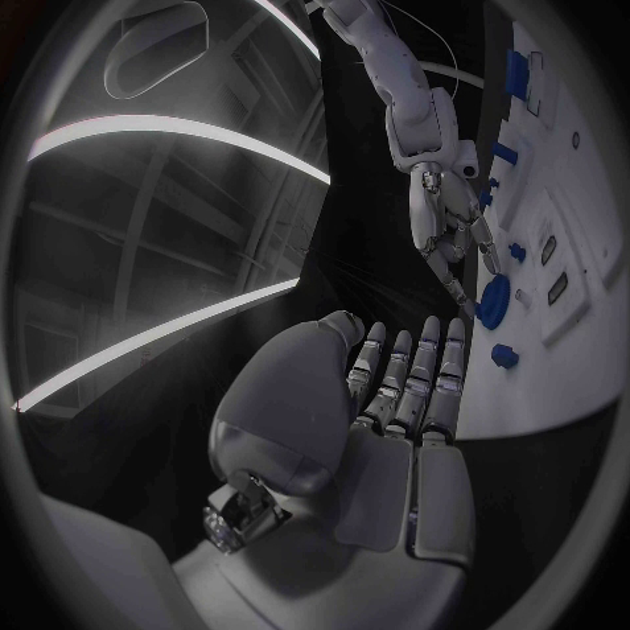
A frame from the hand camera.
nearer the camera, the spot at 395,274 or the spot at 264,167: the spot at 395,274
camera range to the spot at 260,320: 1.0 m
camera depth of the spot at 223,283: 2.1 m
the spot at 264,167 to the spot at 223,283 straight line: 1.3 m
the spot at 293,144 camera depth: 2.1 m
